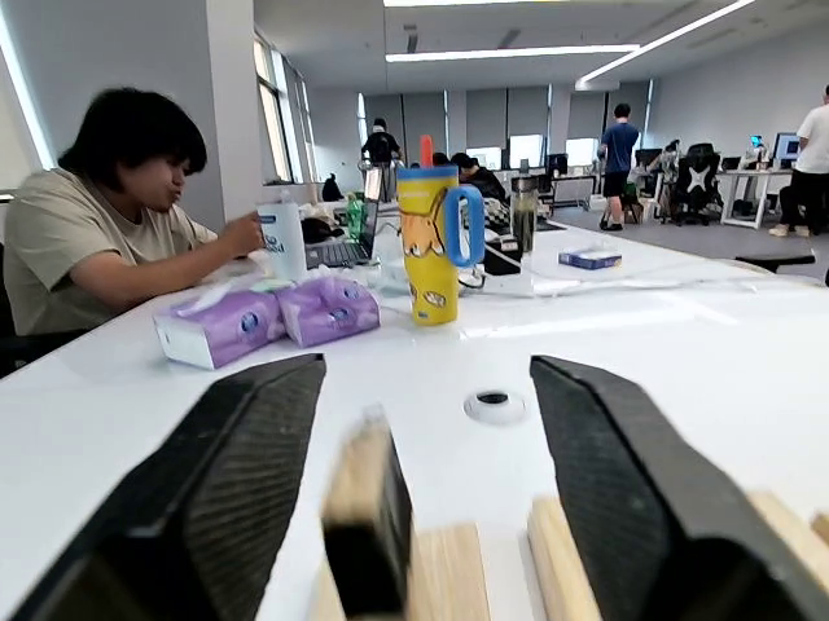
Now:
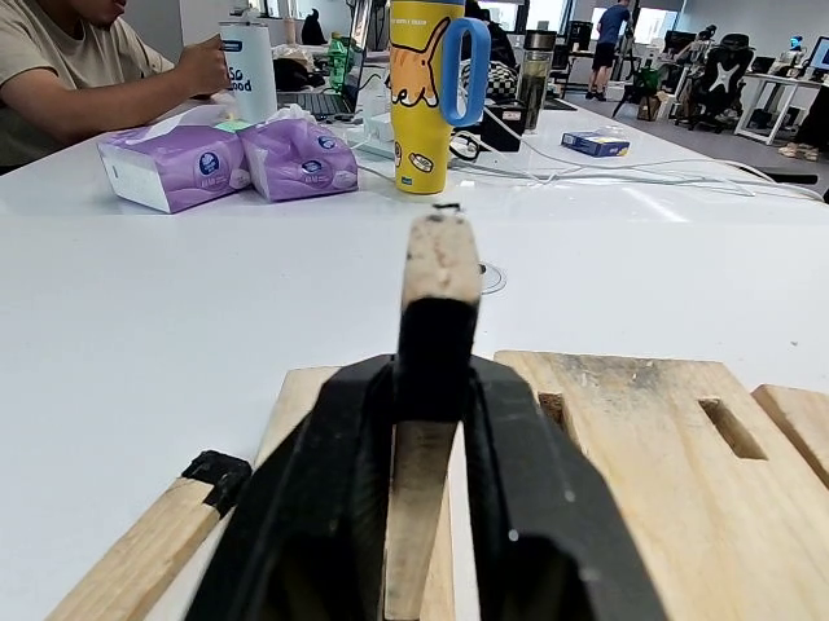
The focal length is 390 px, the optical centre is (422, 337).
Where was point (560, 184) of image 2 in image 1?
[563, 300]
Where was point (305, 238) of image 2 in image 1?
[335, 380]
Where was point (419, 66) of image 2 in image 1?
[425, 226]
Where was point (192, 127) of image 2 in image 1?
[236, 293]
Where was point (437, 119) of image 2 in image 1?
[445, 263]
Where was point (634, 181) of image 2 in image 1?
[632, 290]
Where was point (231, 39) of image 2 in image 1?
[266, 214]
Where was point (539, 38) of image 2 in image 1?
[523, 182]
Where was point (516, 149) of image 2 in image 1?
[517, 273]
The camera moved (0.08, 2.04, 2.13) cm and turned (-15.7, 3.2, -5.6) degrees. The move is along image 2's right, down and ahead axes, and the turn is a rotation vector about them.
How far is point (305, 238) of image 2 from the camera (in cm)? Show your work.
In image 1: (335, 380)
Lens distortion: small
Without the rotation = (335, 380) rotated by (15.7, -3.2, 5.6) degrees = (312, 262)
Shift in y = 262 - 238 = 24 px
Pixels from centre = 262 - 337 = -75 px
Depth = (focal length * move down - pixels from centre * move ahead) / shift = (390 * 2.04 - (-75) * 2.13) / 24 = (795.6 - (-159.75)) / 24 = 955.35 / 24 = 39.8 cm
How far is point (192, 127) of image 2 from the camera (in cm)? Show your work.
In image 1: (236, 293)
Lens distortion: small
Without the rotation = (236, 293) rotated by (15.7, -3.2, 5.6) degrees = (203, 153)
Shift in y = 153 - 127 = 26 px
Pixels from centre = 153 - 337 = -184 px
Depth = (focal length * move down - pixels from centre * move ahead) / shift = (390 * 2.04 - (-184) * 2.13) / 26 = (795.6 - (-391.92)) / 26 = 1187.52 / 26 = 45.7 cm
